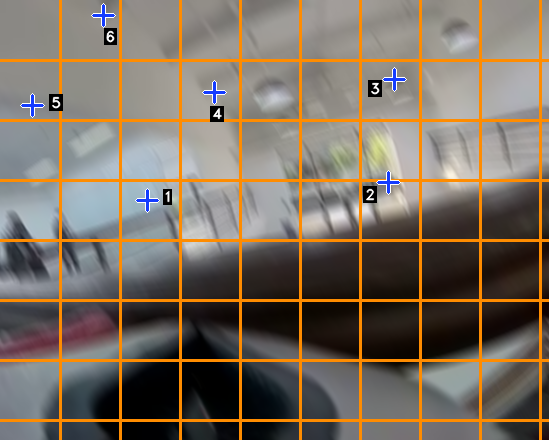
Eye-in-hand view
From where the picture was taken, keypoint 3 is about 18.8 ft away.
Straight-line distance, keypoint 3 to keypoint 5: 24.0 ft.
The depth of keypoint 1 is 15.7 ft.
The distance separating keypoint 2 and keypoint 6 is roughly 24.8 ft.
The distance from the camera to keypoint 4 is 16.9 ft.
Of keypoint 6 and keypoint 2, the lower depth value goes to keypoint 6.
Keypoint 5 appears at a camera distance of 3.4 ft.
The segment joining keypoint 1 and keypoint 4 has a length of 10.0 ft.
